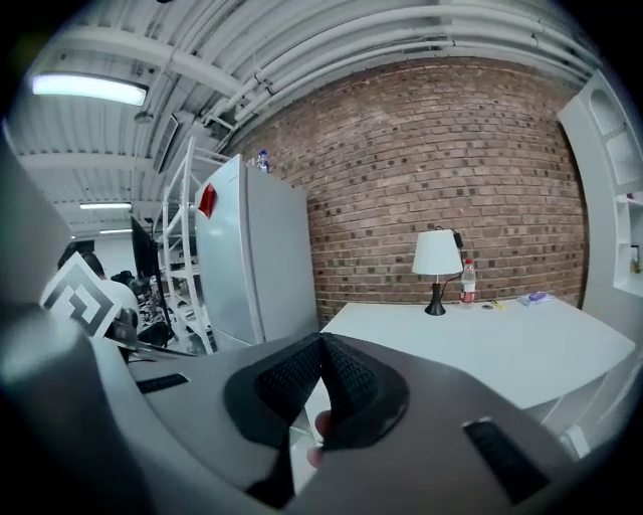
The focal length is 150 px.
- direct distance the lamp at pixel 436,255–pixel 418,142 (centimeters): 72
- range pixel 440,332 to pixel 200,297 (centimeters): 205
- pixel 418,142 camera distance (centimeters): 68
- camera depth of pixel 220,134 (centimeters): 129
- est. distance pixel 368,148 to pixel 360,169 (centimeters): 16
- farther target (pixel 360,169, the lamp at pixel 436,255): pixel 360,169
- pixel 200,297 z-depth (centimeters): 141
